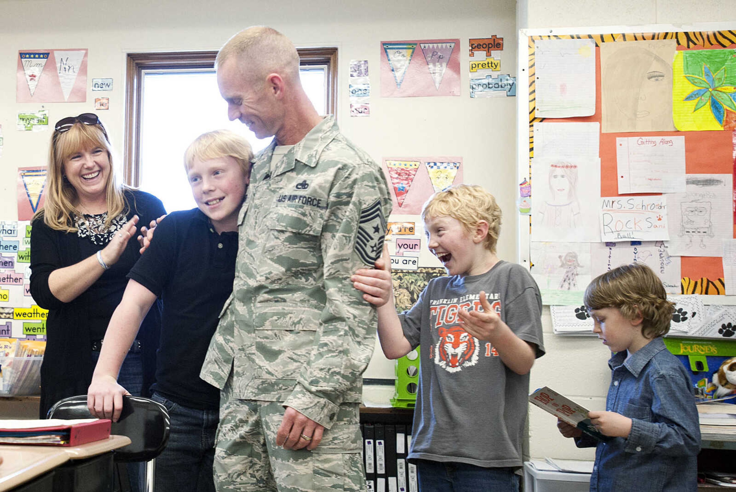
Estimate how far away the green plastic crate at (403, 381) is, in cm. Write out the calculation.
Endpoints: (418, 347), (410, 408)
Actual span ≈ 26.5 cm
Span in the image = √((418 - 410)² + (408 - 347)²) = 62 px
Focal length ≈ 630 px
Distance = focal length · actual span / span in the image = 630 · 26.5 / 62 = 269.3 cm
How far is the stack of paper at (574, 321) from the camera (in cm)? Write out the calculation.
Endpoints: (551, 320), (593, 320)
Actual span ≈ 17.4 cm
Span in the image = 593 - 551 = 42 px
Distance = focal length · actual span / span in the image = 630 · 17.4 / 42 = 261.0 cm
